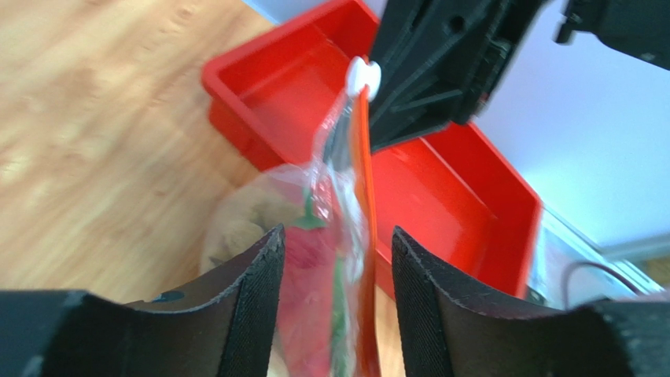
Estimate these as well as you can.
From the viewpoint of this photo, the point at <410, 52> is 155 mm away.
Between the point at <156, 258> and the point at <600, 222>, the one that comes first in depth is the point at <156, 258>.
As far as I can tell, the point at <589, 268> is 676 mm from the camera.
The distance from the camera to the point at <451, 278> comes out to 92 mm.
